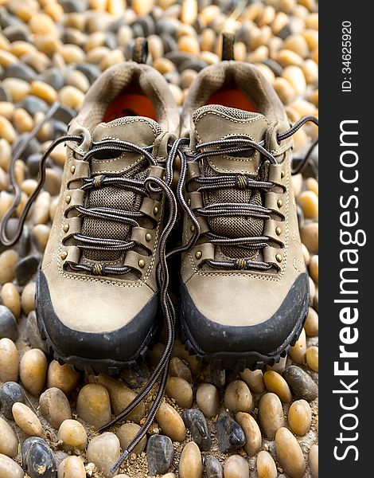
Operator: Which measures more along its longest side: the tan hiking shoe at (x=107, y=225) or the gray pebble at (x=197, y=428)?
Robot: The tan hiking shoe wins.
Operator: What does the tan pebble at (x=120, y=397) measure lengthwise?
Robot: around 5.5 centimetres
Operator: open gripper how much for the tan hiking shoe at (x=107, y=225)?
Robot: 9.8 centimetres wide.
